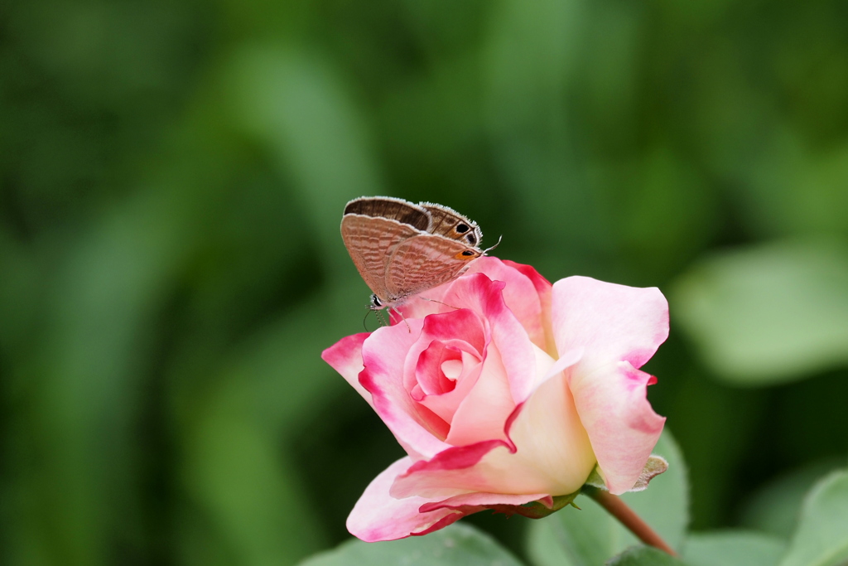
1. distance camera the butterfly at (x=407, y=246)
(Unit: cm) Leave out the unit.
22.9
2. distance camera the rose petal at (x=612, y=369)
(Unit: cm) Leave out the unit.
18.6
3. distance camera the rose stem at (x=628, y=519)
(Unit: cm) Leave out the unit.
20.4
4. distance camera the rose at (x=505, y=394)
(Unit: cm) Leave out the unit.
18.6
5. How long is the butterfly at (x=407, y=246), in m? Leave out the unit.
0.029
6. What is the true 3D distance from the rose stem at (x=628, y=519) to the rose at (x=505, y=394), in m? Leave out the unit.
0.038
